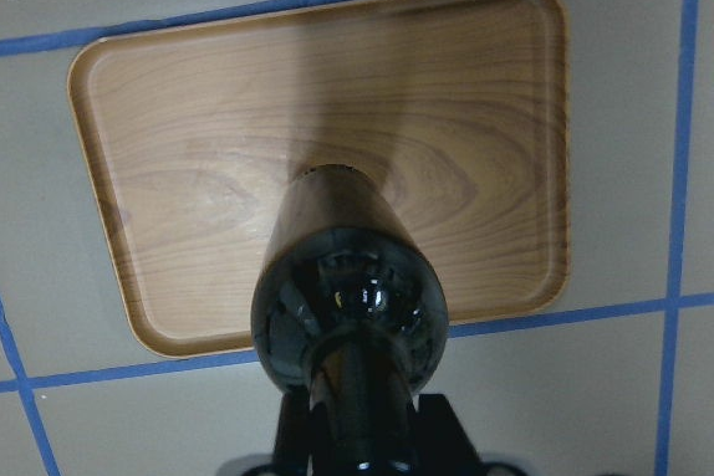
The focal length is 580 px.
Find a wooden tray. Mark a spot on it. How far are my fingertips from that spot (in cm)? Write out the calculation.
Where the fingertips would meet: at (363, 429), depth: about 16.0 cm
Wooden tray: at (433, 90), depth: about 36.6 cm
Forward = object depth - fingertip depth = 36.6 - 16.0 = 20.6 cm
Right of the fingertips: about 5.9 cm
Down from the fingertips: about -14.1 cm
Distance = sqrt(forward^2 + right^2 + down^2) = sqrt(20.6^2 + 5.9^2 + (-14.1)^2) = 25.7 cm
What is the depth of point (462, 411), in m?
0.445
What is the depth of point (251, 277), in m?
0.407
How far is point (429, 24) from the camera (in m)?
0.354
